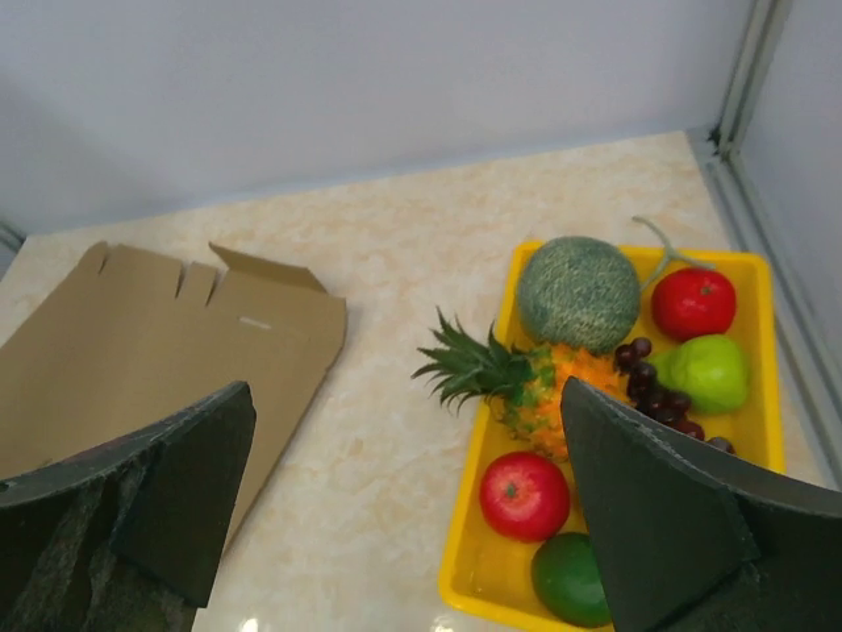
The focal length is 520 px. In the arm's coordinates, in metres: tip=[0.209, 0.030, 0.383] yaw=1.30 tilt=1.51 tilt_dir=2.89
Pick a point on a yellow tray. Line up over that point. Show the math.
Yellow tray: at (483, 576)
Spot straight below the gripper: (512, 590)
Offset right in the image: about -0.024 m
Offset up in the image: about 0.012 m
Image right, in the arm's axes = (cos(yaw), sin(yaw)) = (cos(1.30), sin(1.30)) = (0.267, 0.964)
Image up, in the arm's axes = (-sin(yaw), cos(yaw)) = (-0.964, 0.267)
Move = offset right * image right + offset up * image up = -0.024 * (0.267, 0.964) + 0.012 * (-0.964, 0.267) = (-0.018, -0.020) m
Goal = tip + move = (0.209, 0.030) + (-0.018, -0.020) = (0.191, 0.010) m
Length of the move = sqrt((-0.018)^2 + (-0.020)^2) = 0.027 m
Already lined up (within 0.02 m)? 0.027 >= 0.02, so no
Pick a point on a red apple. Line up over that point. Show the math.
Red apple: at (524, 493)
Spot straight below the gripper: (512, 590)
Offset right in the image: about 0.021 m
Offset up in the image: about 0.062 m
Image right, in the arm's axes = (cos(yaw), sin(yaw)) = (cos(1.30), sin(1.30)) = (0.267, 0.964)
Image up, in the arm's axes = (-sin(yaw), cos(yaw)) = (-0.964, 0.267)
Move = offset right * image right + offset up * image up = 0.021 * (0.267, 0.964) + 0.062 * (-0.964, 0.267) = (-0.054, 0.037) m
Goal = tip + move = (0.209, 0.030) + (-0.054, 0.037) = (0.155, 0.067) m
Length of the move = sqrt((-0.054)^2 + 0.037^2) = 0.065 m
Already lined up (within 0.02 m)? 0.065 >= 0.02, so no
